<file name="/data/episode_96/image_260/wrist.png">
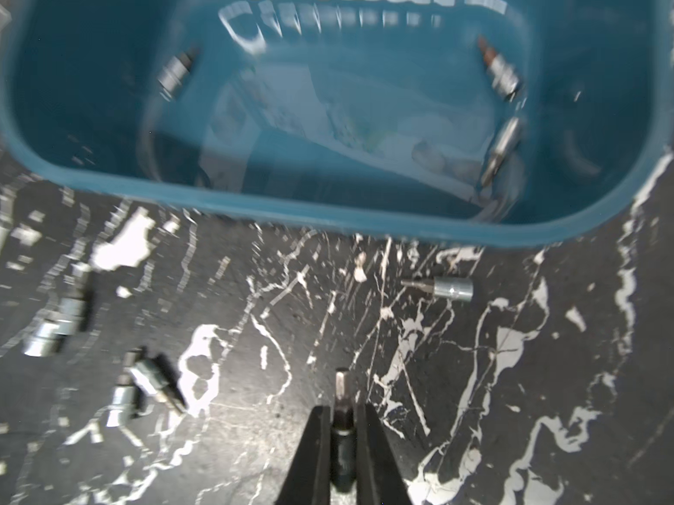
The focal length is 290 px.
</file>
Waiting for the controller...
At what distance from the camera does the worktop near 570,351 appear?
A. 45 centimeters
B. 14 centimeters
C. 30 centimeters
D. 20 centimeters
B.
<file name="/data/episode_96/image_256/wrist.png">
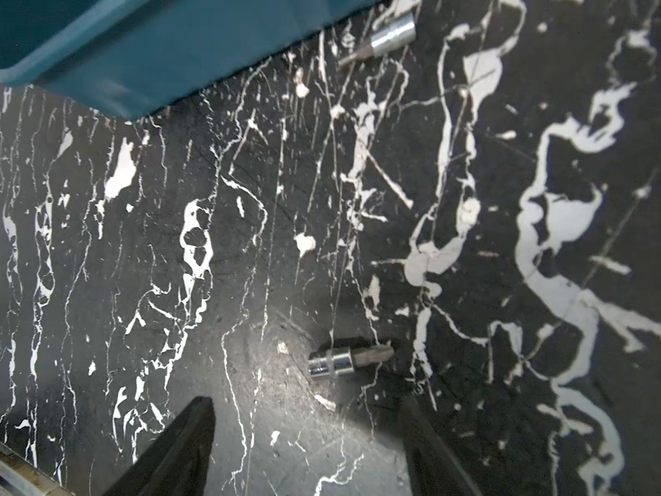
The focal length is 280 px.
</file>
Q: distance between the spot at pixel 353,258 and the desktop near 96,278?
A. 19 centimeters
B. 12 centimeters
A.
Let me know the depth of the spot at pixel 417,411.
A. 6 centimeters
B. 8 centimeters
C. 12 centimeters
B.
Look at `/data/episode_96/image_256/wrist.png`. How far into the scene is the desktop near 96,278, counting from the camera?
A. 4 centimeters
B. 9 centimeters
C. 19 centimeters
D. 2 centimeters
C.
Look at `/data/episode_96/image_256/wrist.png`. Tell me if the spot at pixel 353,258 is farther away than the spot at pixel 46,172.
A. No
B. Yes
A.
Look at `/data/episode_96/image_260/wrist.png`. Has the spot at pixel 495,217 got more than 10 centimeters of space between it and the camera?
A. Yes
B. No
A.
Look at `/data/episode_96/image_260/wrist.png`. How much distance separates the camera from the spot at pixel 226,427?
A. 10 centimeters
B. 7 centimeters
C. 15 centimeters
C.
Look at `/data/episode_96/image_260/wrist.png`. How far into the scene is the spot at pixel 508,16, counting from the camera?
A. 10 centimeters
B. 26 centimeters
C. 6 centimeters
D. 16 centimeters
D.
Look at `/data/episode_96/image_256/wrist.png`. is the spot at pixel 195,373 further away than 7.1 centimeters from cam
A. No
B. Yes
B.
